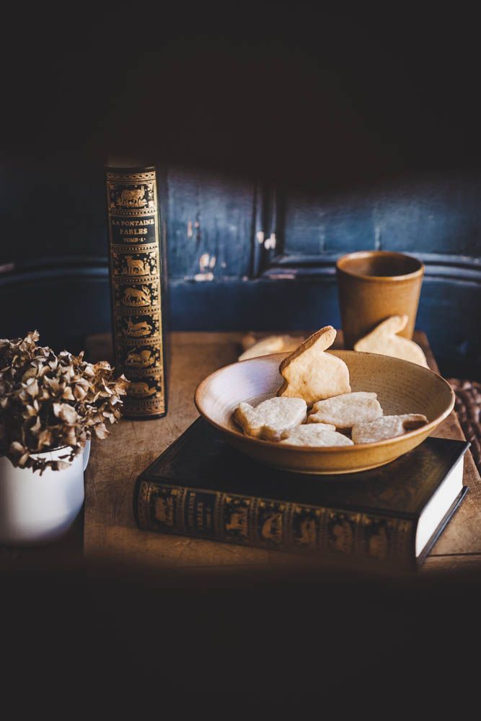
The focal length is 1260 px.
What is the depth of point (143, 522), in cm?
97.7
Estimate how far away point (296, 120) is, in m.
1.350
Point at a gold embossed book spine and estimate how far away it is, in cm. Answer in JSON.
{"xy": [138, 288], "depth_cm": 112.1}
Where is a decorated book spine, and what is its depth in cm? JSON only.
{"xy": [272, 522], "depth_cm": 94.1}
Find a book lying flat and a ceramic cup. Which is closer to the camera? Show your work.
Book lying flat: pixel (303, 499), depth ≈ 93.5 cm
Ceramic cup: pixel (377, 291), depth ≈ 122.4 cm
Compare the depths: 93.5 < 122.4
Closer: book lying flat
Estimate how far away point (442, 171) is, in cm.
136.7
